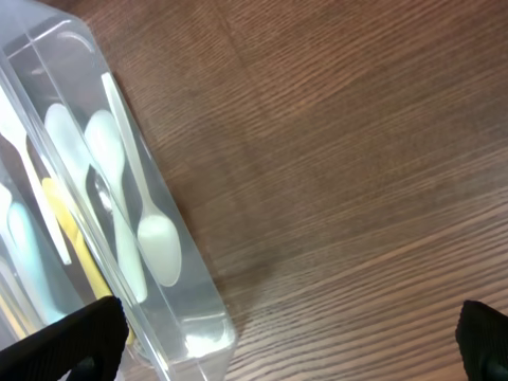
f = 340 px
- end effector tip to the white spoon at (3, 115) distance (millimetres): 311
